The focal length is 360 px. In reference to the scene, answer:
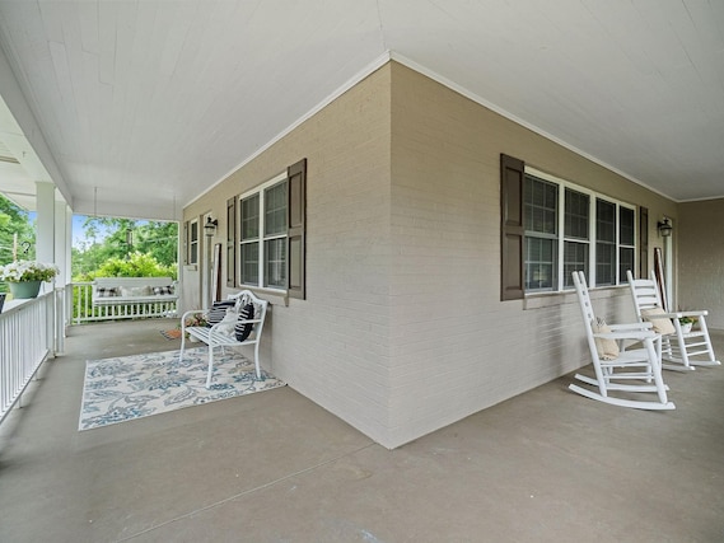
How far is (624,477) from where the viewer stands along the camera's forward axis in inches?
81.1

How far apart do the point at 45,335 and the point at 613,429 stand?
6432mm

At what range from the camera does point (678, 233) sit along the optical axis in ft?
24.0

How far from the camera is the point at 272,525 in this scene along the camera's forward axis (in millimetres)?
1734

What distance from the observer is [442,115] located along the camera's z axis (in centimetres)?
277

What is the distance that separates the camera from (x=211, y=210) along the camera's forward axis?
6666 mm

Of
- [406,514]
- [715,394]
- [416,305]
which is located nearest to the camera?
[406,514]

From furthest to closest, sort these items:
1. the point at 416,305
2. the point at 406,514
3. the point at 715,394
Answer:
the point at 715,394
the point at 416,305
the point at 406,514

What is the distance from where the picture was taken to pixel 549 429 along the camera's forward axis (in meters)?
2.70

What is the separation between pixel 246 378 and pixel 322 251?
6.10 ft

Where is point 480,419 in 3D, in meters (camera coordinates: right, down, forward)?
(0.96, 1.19, 2.90)

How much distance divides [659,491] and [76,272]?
16.5m

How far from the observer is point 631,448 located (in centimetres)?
239

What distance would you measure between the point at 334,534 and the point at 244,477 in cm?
73

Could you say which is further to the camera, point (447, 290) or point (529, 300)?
point (529, 300)

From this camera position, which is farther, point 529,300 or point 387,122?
point 529,300

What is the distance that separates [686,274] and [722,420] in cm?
595

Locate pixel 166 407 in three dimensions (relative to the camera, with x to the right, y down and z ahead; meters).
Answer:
(-1.70, 1.18, 3.23)

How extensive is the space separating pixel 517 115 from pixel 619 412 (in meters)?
2.80

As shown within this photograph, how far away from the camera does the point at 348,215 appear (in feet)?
9.43

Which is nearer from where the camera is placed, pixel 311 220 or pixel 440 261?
pixel 440 261

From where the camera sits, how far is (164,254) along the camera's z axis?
1454 cm

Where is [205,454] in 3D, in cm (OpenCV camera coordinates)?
(-102, 120, 242)
